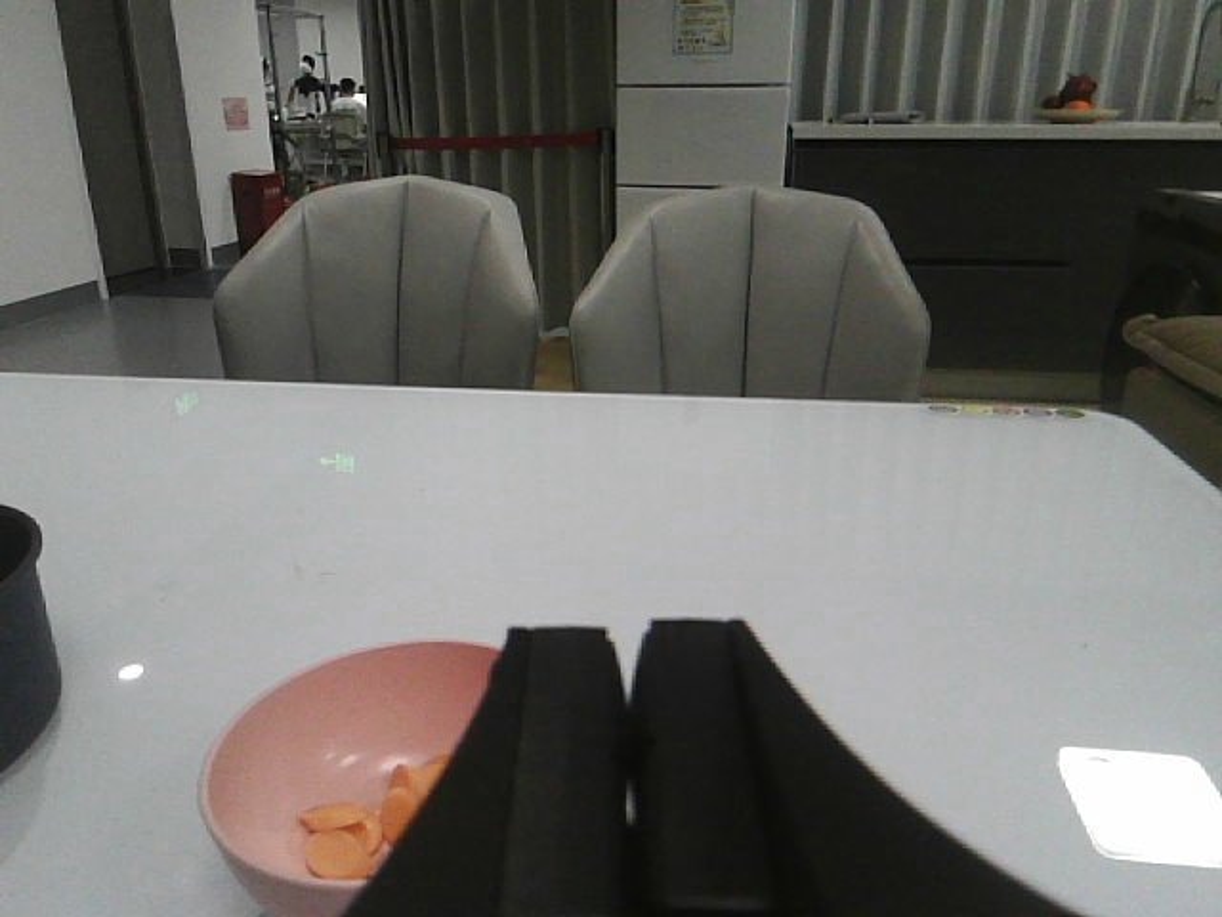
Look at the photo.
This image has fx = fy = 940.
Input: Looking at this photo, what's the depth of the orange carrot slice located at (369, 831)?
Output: In this image, the depth of the orange carrot slice located at (369, 831) is roughly 37cm.
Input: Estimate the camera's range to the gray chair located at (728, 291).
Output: Along the camera's viewing axis, the gray chair located at (728, 291) is 134cm out.
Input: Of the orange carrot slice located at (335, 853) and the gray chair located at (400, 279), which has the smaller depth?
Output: Of the orange carrot slice located at (335, 853) and the gray chair located at (400, 279), the one in front from the camera's view is the orange carrot slice.
